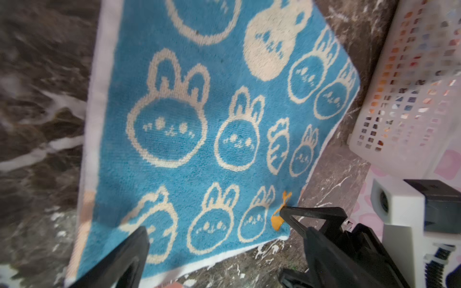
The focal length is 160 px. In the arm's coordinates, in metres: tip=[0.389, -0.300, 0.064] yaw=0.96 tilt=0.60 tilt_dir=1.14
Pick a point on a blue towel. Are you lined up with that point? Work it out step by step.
Blue towel: at (224, 101)
Going straight down, the gripper lands at: (190, 193)
Error right in the image ≈ 0.032 m
Error up in the image ≈ 0.065 m
Image right, in the arm's axes = (cos(yaw), sin(yaw)) = (cos(0.96), sin(0.96)) = (0.574, 0.819)
Image up, in the arm's axes = (-sin(yaw), cos(yaw)) = (-0.819, 0.574)
Move = error right * image right + error up * image up = 0.032 * (0.574, 0.819) + 0.065 * (-0.819, 0.574) = (-0.035, 0.064) m
Goal = tip + move = (0.389, -0.300) + (-0.035, 0.064) = (0.354, -0.236) m
Length of the move = sqrt((-0.035)^2 + 0.064^2) = 0.073 m
Lined up (within 0.02 m)? 0.073 >= 0.02, so no
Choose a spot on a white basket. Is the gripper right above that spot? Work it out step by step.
White basket: at (405, 127)
Going straight down, the gripper lands at: (190, 193)
Error right in the image ≈ 0.298 m
Error up in the image ≈ 0.021 m
Image right, in the arm's axes = (cos(yaw), sin(yaw)) = (cos(0.96), sin(0.96)) = (0.574, 0.819)
Image up, in the arm's axes = (-sin(yaw), cos(yaw)) = (-0.819, 0.574)
Move = error right * image right + error up * image up = 0.298 * (0.574, 0.819) + 0.021 * (-0.819, 0.574) = (0.154, 0.256) m
Goal = tip + move = (0.389, -0.300) + (0.154, 0.256) = (0.543, -0.044) m
Length of the move = sqrt(0.154^2 + 0.256^2) = 0.299 m
Lined up (within 0.02 m)? 0.299 >= 0.02, so no
